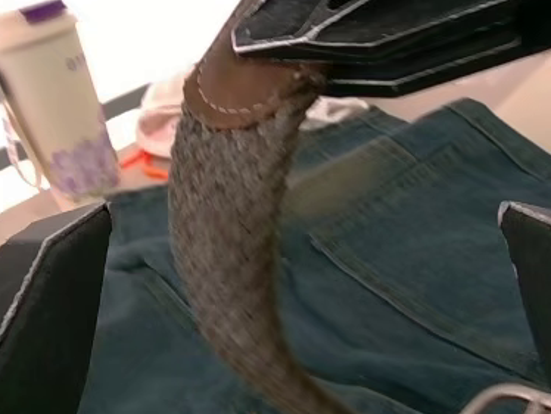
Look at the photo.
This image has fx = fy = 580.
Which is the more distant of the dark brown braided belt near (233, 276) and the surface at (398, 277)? the surface at (398, 277)
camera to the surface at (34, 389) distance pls around 6.8 cm
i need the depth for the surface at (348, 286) around 33.1 cm
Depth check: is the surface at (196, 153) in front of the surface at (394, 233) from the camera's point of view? yes
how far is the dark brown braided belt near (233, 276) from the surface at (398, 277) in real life around 22.9 cm
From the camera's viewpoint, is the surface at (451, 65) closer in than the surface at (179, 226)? yes
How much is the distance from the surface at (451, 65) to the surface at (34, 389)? around 7.9 cm
